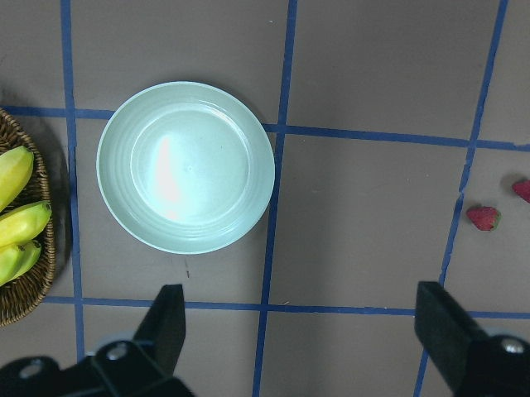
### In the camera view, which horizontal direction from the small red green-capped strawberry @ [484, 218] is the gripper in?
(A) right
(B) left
B

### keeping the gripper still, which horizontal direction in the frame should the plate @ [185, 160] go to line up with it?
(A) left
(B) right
B

